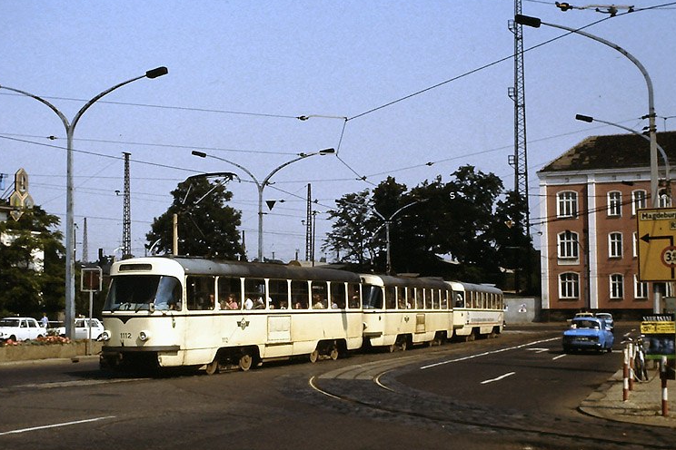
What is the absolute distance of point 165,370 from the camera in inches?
983

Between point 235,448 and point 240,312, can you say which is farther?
point 240,312

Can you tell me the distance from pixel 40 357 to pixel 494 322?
33.8 meters

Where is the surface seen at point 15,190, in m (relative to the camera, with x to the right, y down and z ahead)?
(-21.44, -2.33, 63.62)

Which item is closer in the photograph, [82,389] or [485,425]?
[485,425]

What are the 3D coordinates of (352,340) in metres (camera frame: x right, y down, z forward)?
(0.49, 4.06, 33.58)

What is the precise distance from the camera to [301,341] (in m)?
29.1

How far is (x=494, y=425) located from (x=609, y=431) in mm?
1685

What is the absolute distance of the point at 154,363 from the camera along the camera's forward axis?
2259cm

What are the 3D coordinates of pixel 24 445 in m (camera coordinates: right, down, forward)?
(-3.67, 2.58, 11.15)

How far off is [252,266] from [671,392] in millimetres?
11789

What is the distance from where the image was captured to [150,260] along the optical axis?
903 inches

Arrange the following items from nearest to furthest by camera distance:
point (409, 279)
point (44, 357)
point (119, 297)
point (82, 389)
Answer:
1. point (82, 389)
2. point (119, 297)
3. point (44, 357)
4. point (409, 279)

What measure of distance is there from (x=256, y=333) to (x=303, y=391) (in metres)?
6.76

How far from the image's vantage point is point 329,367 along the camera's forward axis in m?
27.7

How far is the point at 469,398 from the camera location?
19.0 m

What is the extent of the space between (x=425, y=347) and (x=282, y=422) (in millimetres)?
30403

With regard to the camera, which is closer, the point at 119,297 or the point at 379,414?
the point at 379,414

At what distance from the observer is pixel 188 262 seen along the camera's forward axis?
23.7 meters

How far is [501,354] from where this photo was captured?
35.9m

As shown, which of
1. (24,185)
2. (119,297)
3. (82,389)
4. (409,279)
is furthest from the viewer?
(24,185)

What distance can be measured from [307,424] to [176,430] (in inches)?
82.4

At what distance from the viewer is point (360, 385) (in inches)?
856
